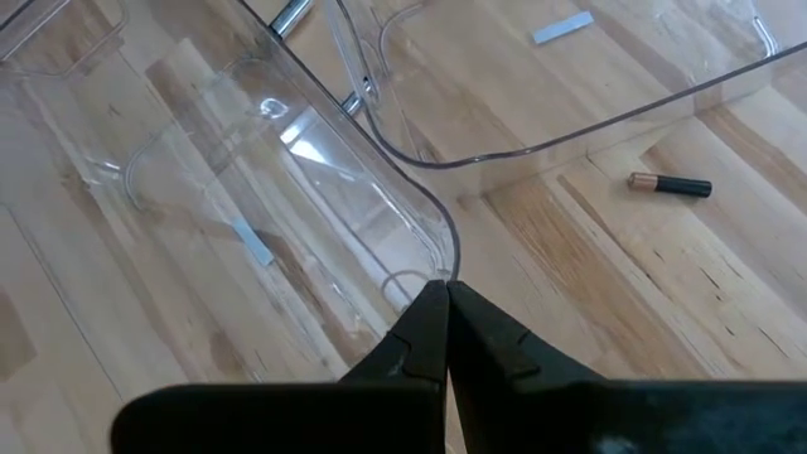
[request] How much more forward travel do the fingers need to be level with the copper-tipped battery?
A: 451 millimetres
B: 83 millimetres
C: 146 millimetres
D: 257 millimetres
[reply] C: 146 millimetres
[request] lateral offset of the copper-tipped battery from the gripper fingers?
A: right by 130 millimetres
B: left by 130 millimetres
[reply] A: right by 130 millimetres
